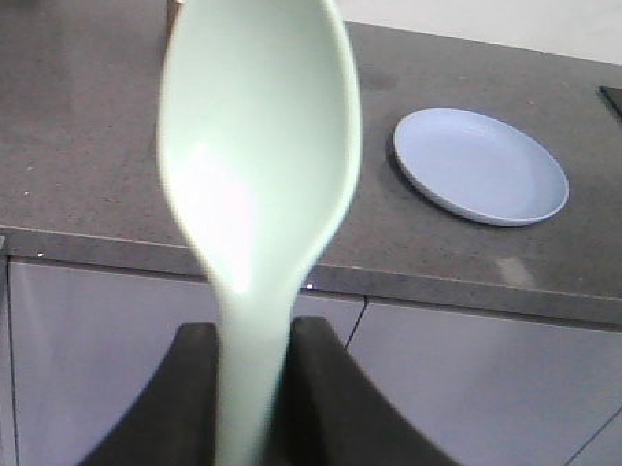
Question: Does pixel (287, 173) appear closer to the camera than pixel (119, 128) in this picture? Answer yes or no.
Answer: Yes

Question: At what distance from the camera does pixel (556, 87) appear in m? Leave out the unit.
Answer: 1.137

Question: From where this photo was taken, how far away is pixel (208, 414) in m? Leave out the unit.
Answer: 0.095

